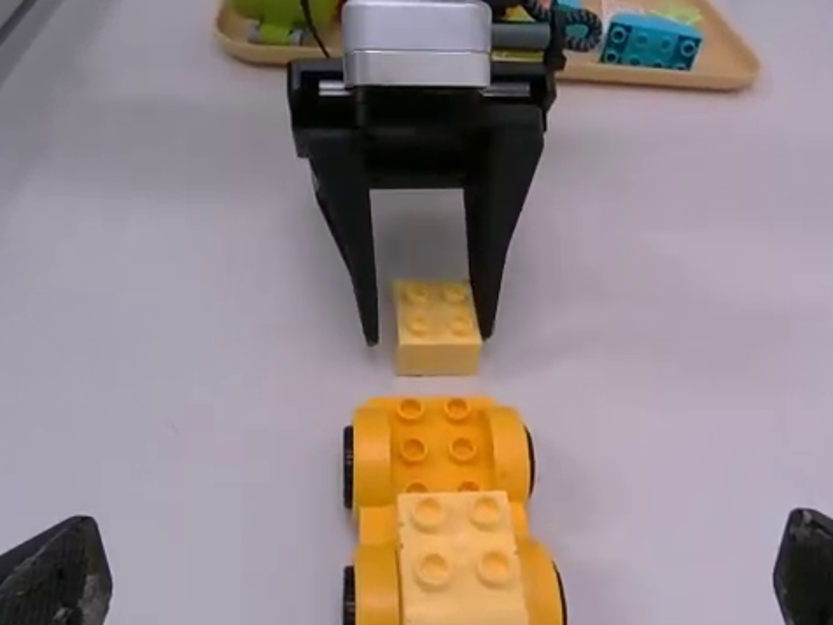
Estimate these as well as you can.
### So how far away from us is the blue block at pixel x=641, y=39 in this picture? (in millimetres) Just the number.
459

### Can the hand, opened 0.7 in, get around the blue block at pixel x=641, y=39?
No

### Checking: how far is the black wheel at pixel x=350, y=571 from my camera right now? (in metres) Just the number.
0.188

